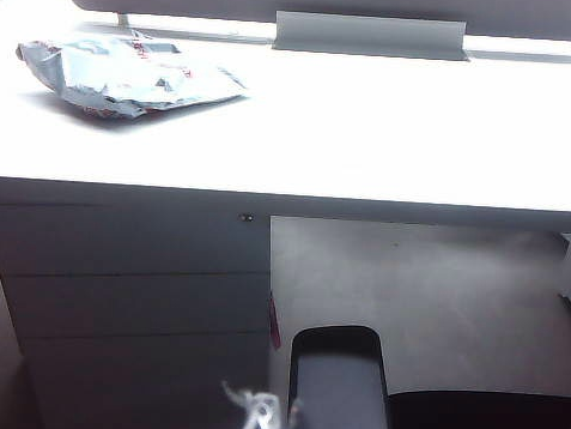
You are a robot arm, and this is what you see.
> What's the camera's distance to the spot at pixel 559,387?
132.1 centimetres.
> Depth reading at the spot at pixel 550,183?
55.3 centimetres.
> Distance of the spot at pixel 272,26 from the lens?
109.7 centimetres.
